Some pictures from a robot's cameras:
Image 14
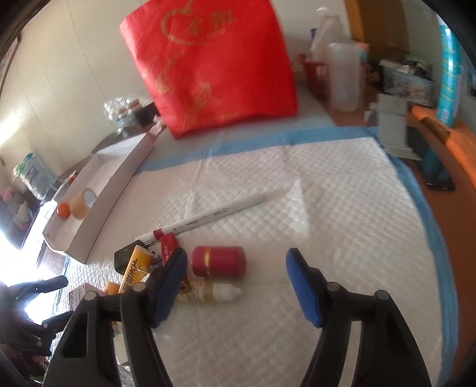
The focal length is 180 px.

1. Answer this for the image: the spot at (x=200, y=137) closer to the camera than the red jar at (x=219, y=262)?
Nope.
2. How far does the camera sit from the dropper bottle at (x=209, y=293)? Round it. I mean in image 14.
13 cm.
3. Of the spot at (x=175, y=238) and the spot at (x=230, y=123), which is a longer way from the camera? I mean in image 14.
The spot at (x=230, y=123).
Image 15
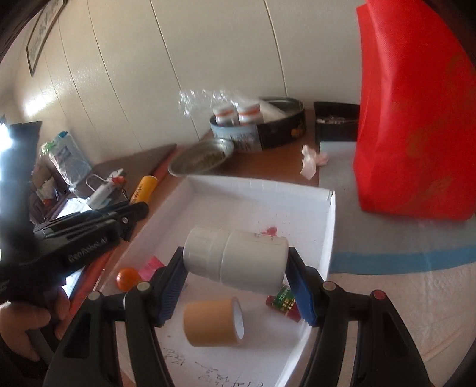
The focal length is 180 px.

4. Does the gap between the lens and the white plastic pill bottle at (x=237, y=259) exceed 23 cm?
Nope.
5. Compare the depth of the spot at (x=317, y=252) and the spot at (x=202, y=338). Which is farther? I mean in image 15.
The spot at (x=317, y=252).
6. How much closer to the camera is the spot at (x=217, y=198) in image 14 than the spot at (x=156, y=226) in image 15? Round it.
5 cm.
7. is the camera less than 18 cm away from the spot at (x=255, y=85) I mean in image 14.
Nope.
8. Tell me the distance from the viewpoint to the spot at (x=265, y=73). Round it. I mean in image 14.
24 cm.
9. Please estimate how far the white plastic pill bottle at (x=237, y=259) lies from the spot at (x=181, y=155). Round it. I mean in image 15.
37 cm.
